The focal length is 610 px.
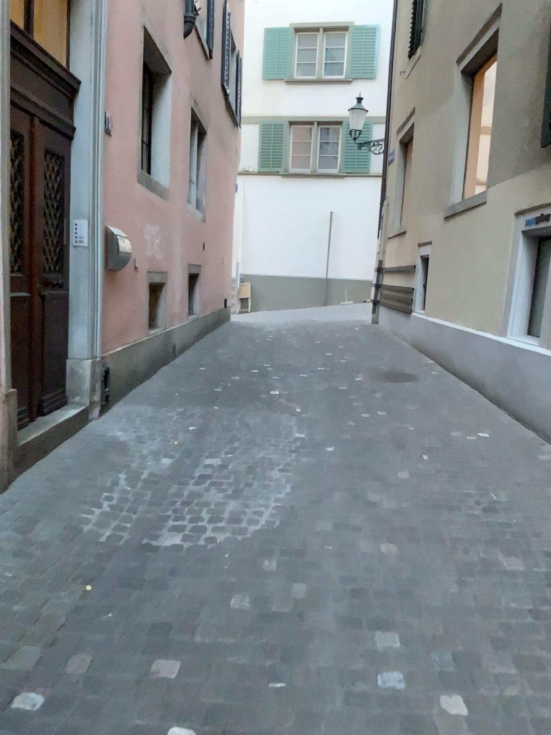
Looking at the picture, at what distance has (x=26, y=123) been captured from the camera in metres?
3.47

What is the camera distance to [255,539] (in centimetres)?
298

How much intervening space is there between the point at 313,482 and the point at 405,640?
5.04 feet

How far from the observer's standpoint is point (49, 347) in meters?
3.98

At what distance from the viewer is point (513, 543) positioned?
3.02 metres

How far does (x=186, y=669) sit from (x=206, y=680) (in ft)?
0.30

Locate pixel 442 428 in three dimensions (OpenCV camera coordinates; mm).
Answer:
(1347, 549, 4941)

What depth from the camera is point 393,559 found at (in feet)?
9.20

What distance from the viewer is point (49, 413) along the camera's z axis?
395cm

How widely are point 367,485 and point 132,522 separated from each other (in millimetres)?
1408

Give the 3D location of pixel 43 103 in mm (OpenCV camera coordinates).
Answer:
(-1421, -1572, 3775)

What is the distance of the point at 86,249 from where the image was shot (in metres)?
4.61

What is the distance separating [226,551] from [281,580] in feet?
1.15

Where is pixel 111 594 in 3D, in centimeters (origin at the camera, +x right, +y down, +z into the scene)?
(-66, 95, 248)

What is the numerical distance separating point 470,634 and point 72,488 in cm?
218

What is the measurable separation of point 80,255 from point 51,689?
324 centimetres

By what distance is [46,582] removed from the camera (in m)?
2.52

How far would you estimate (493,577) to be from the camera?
2684 mm
